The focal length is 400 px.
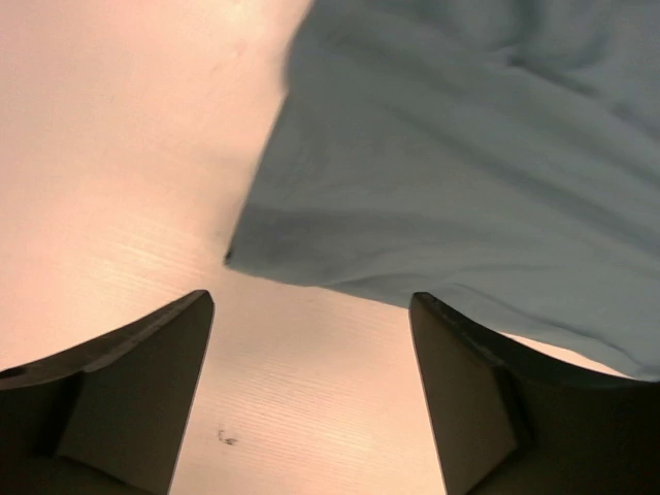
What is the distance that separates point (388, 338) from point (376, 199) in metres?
0.108

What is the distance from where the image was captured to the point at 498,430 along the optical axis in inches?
2.90

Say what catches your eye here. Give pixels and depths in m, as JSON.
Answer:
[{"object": "shirt", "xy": [464, 155], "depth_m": 0.268}]

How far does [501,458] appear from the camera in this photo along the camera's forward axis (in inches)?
2.87

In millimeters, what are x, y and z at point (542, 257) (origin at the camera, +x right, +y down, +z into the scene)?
(166, 2, 306)

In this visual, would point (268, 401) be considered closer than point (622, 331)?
Yes

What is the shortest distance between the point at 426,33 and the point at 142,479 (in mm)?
257

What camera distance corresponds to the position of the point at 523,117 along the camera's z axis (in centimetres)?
26.7

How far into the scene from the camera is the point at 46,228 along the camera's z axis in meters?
0.237

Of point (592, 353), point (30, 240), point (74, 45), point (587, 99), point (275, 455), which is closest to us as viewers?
point (74, 45)

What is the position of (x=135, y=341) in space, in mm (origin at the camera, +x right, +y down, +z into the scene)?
(-45, 20, 93)

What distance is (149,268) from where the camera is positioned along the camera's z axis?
10.06 inches

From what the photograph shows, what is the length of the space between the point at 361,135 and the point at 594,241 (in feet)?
0.674

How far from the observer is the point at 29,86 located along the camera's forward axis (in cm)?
21.2

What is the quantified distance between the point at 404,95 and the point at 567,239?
0.559 feet

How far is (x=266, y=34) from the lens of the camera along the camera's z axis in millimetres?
225

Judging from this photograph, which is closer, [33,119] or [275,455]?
[33,119]

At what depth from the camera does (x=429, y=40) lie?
0.790 ft
